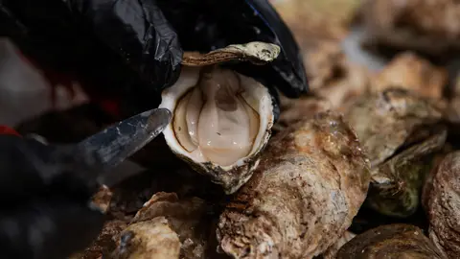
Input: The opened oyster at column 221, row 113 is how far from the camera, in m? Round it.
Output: The depth is 0.38 m.
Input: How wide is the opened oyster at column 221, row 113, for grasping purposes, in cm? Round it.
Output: I'd estimate 6 cm.
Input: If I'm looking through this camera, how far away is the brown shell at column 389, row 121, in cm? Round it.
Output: The brown shell at column 389, row 121 sits about 42 cm away.
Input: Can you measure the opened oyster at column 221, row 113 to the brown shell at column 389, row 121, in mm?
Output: 103 mm
